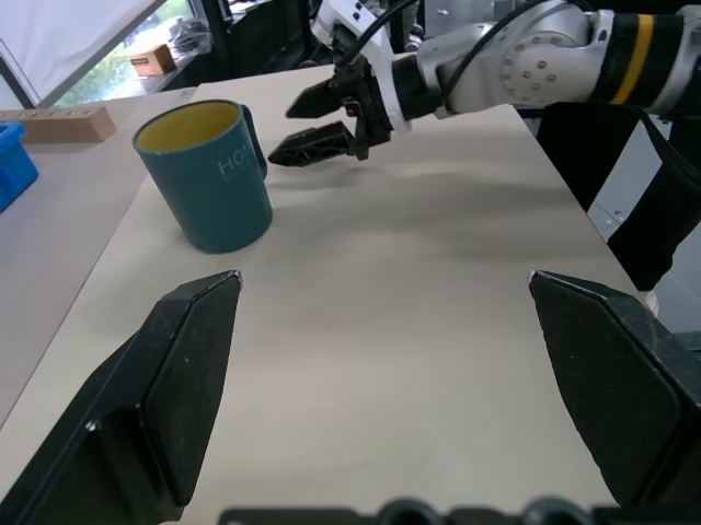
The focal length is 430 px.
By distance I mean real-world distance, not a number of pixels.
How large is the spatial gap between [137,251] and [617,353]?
35.9cm

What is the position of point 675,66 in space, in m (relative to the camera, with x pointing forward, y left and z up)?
(0.262, -0.202, 0.125)

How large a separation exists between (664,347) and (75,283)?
0.380m

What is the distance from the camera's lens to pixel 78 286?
333 mm

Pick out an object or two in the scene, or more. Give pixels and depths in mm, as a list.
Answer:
- mug (207,174): 284 mm

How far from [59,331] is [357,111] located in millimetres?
271

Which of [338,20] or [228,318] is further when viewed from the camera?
[338,20]

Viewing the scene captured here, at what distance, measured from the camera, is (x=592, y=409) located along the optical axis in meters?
0.079

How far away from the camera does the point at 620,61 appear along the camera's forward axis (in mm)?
268

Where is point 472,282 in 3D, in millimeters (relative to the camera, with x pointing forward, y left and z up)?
(278, -79, -11)

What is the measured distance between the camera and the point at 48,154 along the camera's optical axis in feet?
1.702

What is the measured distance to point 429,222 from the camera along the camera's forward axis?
1.068 ft

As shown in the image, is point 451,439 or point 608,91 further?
point 608,91

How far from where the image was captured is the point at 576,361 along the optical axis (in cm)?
8.4

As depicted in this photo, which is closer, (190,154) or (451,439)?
(451,439)

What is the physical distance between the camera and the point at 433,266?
29.2 cm

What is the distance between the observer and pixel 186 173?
0.279 meters

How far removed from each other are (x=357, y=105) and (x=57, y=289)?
276 mm
